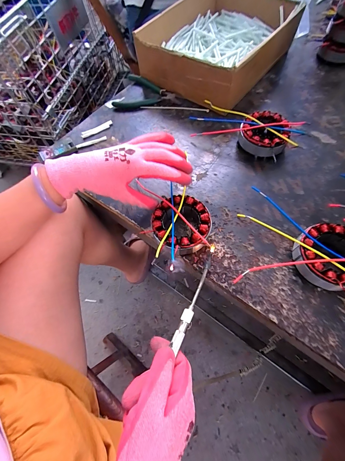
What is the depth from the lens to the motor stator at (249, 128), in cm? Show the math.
Edges: (190, 135), (298, 147)
Actual span parallel to the image plane ~ 20.6 cm
Span in the image = sqrt((298 - 190)**2 + (147 - 135)**2) = 109 px
Focal length ~ 220 px
Distance = focal length * actual span / span in the image = 220 * 20.6 / 109 = 41.6 cm
